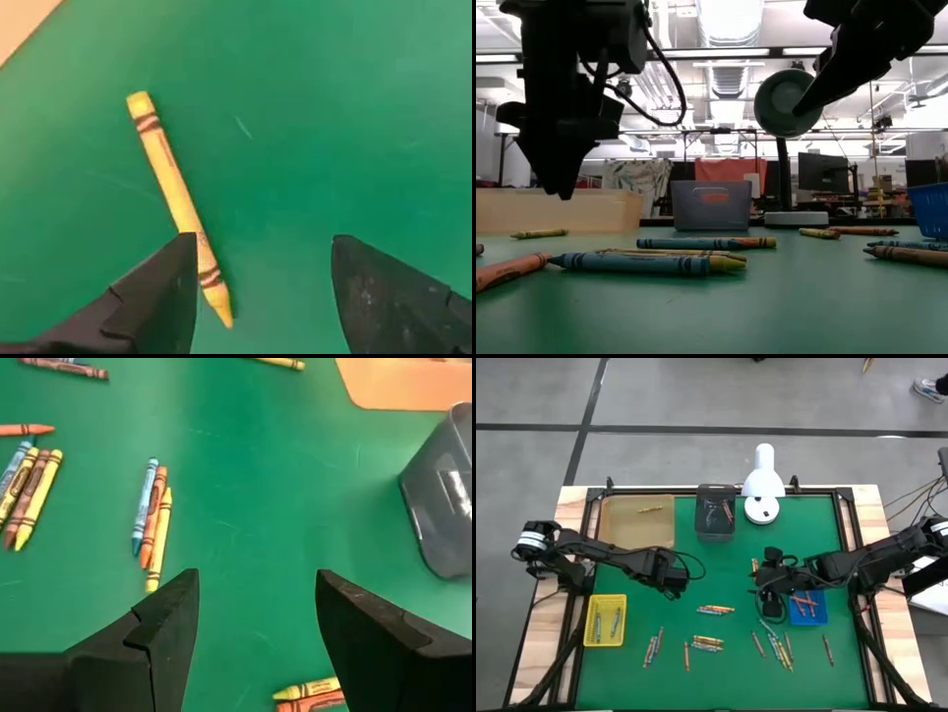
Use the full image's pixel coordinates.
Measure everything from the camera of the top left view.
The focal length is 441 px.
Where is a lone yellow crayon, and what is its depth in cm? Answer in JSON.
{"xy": [179, 205], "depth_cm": 15.9}
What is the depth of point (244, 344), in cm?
17.0
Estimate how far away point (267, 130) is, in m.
0.157
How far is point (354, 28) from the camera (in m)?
0.146
